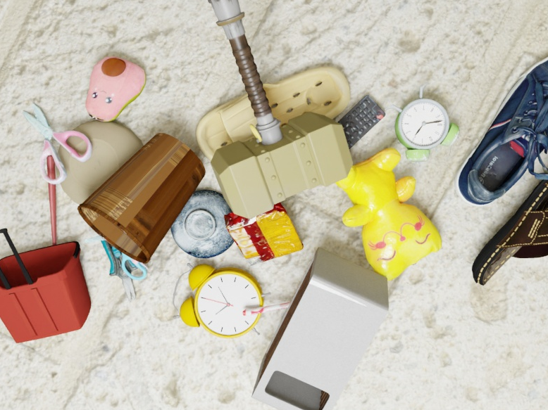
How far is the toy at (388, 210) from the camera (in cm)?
101.7
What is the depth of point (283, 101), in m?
0.98
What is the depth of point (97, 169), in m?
1.02
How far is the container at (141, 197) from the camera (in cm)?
99.3
